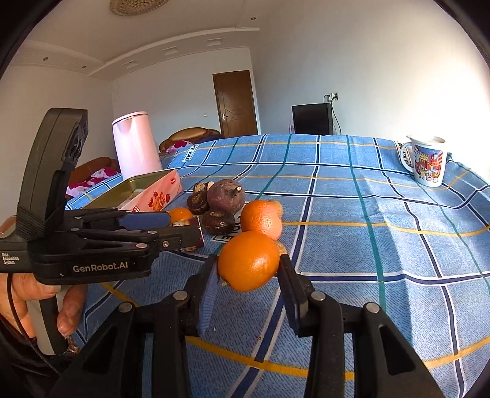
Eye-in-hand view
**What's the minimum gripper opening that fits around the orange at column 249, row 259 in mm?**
35mm

